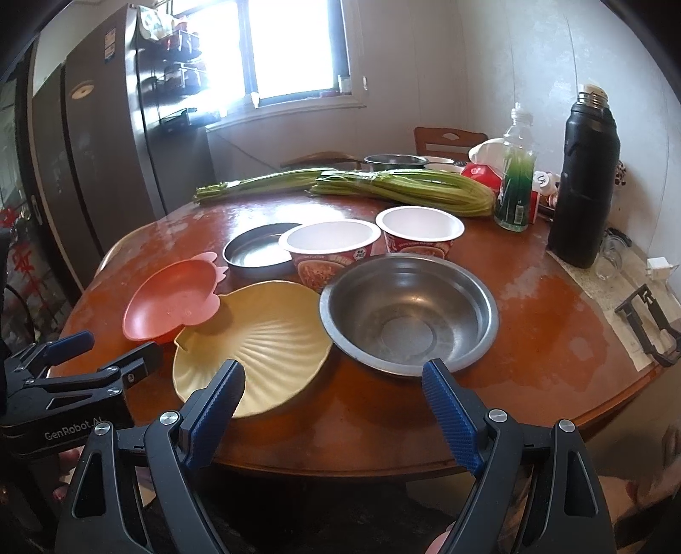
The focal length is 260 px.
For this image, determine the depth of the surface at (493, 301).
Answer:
About 193mm
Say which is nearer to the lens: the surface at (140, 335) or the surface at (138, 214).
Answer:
The surface at (140, 335)
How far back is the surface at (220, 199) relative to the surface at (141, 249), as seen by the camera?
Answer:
About 186mm
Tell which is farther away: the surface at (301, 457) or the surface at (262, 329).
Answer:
The surface at (262, 329)
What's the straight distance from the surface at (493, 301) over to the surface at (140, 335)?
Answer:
About 353mm
